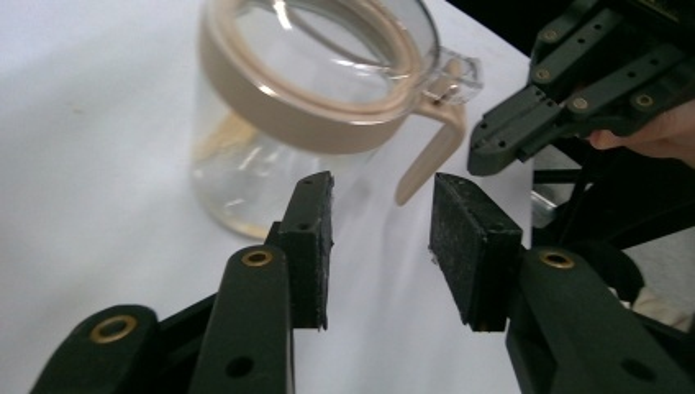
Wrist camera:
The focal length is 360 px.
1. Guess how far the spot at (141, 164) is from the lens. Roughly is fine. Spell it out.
One hundred sixty-seven millimetres.
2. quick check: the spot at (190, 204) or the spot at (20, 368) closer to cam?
The spot at (20, 368).
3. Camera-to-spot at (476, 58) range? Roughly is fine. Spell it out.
Three hundred forty-nine millimetres.
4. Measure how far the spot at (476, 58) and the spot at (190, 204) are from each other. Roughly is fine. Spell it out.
Three hundred four millimetres.
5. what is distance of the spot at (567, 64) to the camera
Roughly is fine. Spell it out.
One hundred forty-eight millimetres.
